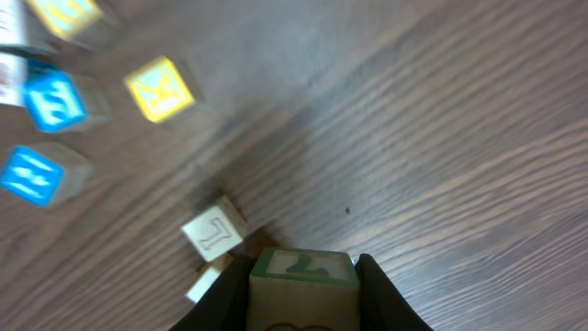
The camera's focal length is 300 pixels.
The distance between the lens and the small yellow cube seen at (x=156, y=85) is 7 in.
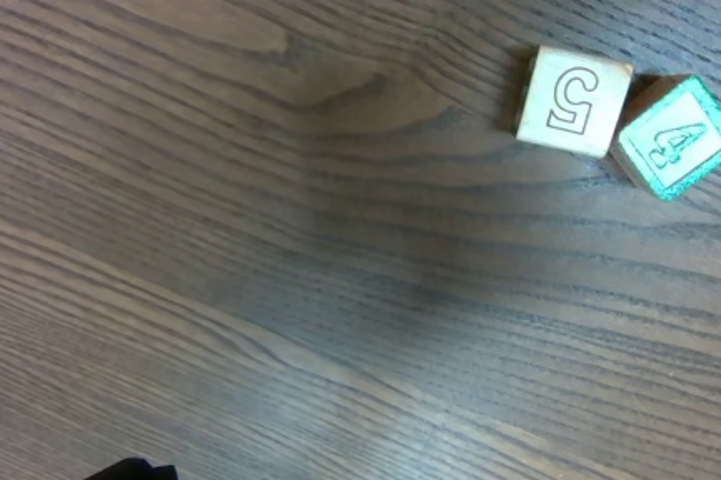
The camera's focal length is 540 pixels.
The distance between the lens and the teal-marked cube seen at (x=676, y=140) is 7 in.
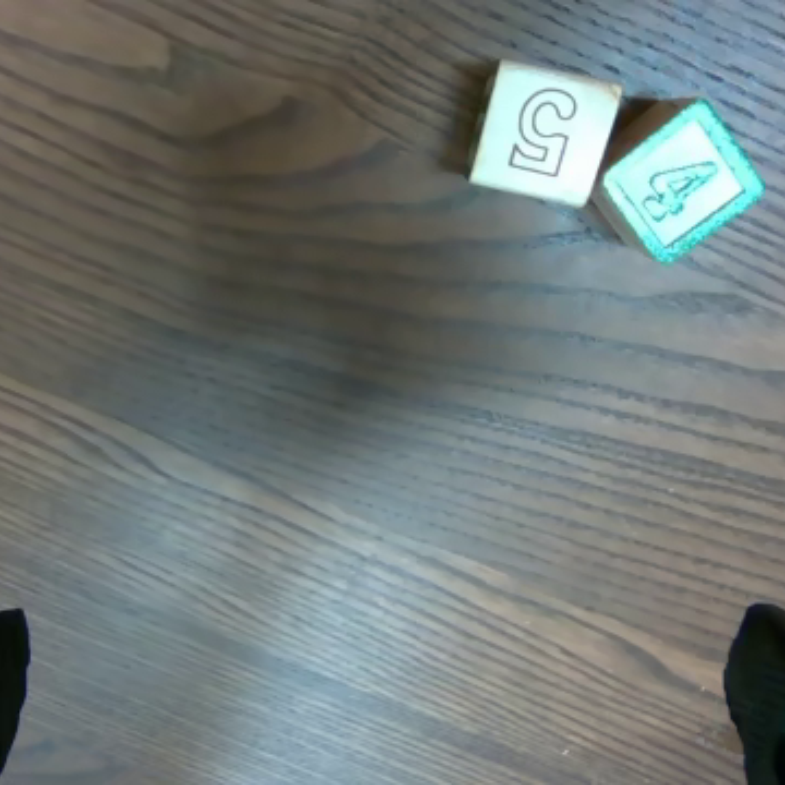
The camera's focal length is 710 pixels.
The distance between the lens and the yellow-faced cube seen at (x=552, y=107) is 7 in.
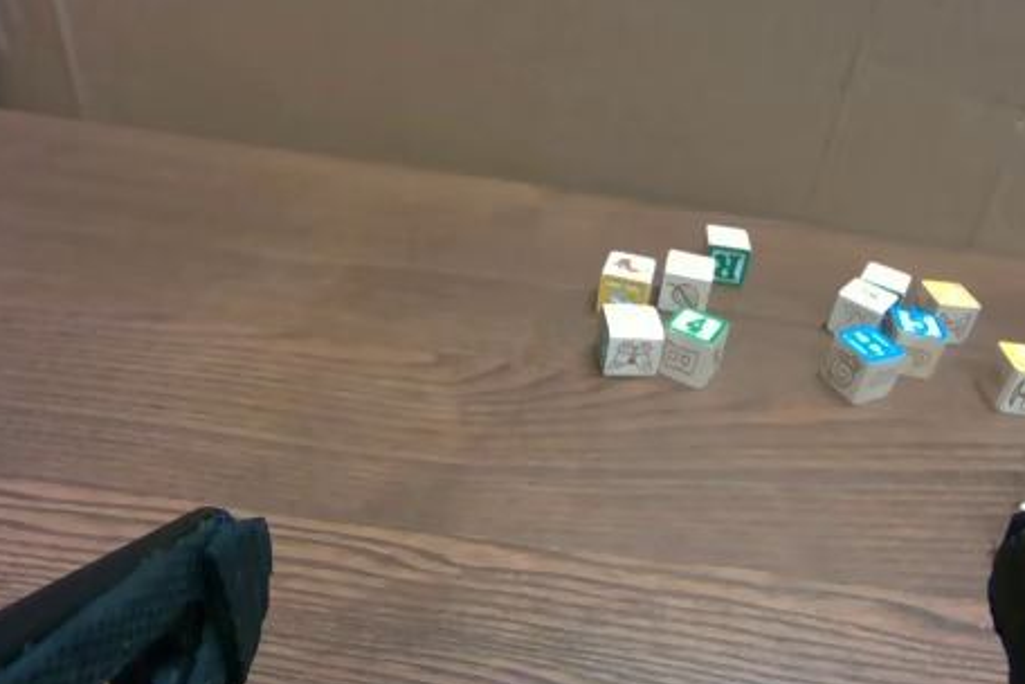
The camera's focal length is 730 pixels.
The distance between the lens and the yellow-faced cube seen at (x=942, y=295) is 19 in.
